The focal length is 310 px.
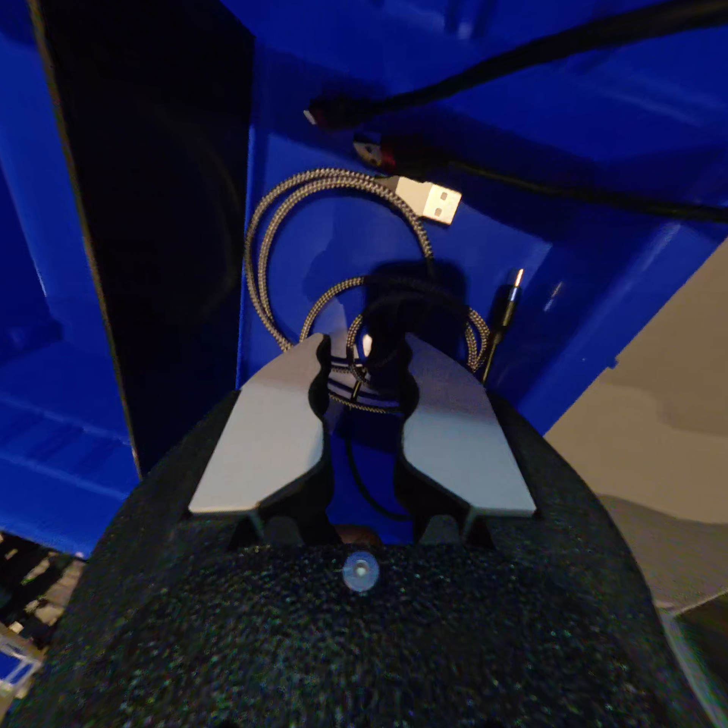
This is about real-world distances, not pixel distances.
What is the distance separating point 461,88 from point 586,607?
11.4 cm

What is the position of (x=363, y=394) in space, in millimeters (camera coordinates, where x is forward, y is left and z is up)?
(183, 0, -18)

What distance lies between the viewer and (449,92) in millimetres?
81

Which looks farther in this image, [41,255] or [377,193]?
[41,255]

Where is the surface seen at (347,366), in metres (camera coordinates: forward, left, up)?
(0.172, 0.009, -0.001)

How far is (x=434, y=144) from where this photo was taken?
4.39 inches

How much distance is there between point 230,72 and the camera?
101 mm

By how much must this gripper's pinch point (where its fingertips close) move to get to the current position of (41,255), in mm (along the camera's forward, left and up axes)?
(29, 182, 52)

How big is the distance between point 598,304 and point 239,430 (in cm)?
11.5

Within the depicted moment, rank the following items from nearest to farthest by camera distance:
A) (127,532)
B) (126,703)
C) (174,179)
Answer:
1. (126,703)
2. (127,532)
3. (174,179)

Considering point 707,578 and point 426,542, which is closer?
point 426,542

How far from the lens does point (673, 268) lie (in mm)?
86

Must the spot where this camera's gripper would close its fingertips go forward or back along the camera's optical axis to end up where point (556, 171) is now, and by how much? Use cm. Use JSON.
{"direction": "back", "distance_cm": 3.6}

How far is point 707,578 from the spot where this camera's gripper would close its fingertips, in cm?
30.4

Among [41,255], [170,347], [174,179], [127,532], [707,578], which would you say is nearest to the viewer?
[127,532]

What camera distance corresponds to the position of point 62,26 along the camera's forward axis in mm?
55

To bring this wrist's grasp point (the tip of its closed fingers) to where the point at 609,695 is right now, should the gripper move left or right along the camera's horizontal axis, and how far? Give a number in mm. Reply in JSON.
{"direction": "right", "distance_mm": 31}

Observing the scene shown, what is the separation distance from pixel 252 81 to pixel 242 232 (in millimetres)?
54

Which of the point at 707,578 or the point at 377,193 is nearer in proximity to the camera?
the point at 377,193

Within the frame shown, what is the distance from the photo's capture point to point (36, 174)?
0.151 metres

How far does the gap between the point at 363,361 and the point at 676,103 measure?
0.133 m

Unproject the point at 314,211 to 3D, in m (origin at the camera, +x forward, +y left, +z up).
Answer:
(0.134, 0.022, 0.067)

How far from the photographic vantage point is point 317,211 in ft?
0.440

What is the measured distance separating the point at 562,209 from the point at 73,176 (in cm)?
14.9

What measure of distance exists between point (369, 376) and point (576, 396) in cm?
9.6

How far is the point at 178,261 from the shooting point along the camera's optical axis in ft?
0.341

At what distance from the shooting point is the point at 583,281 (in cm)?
10.5
